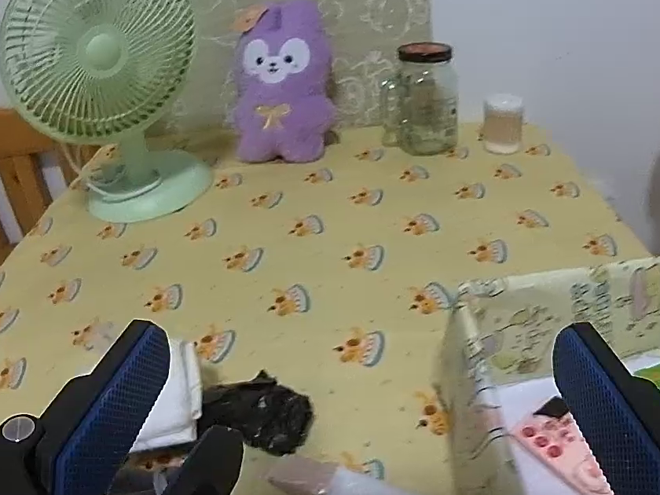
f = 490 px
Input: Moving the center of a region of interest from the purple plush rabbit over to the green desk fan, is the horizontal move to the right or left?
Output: left
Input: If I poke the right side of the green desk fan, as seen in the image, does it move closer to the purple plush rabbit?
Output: no
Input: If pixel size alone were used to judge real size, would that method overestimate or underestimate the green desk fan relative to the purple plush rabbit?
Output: overestimate
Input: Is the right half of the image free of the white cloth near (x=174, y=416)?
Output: yes
